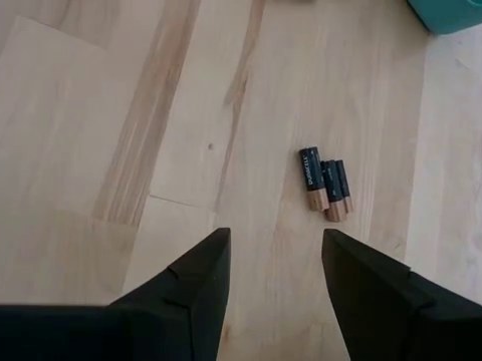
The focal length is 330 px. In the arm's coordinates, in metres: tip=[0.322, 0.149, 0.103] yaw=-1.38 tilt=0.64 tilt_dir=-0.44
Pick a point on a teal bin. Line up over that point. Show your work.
Teal bin: at (448, 15)
Where the gripper would land: (194, 233)
Error right in the image ≈ 0.235 m
Error up in the image ≈ 0.206 m
Image right, in the arm's axes = (cos(yaw), sin(yaw)) = (cos(-1.38), sin(-1.38)) = (0.190, -0.982)
Image up, in the arm's axes = (-sin(yaw), cos(yaw)) = (0.982, 0.190)
Move = error right * image right + error up * image up = 0.235 * (0.190, -0.982) + 0.206 * (0.982, 0.190) = (0.247, -0.192) m
New position = tip + move = (0.322, 0.149) + (0.247, -0.192) = (0.569, -0.043) m
Length of the move = sqrt(0.247^2 + (-0.192)^2) = 0.313 m
Lined up before moving (within 0.02 m)? 0.313 >= 0.02, so no
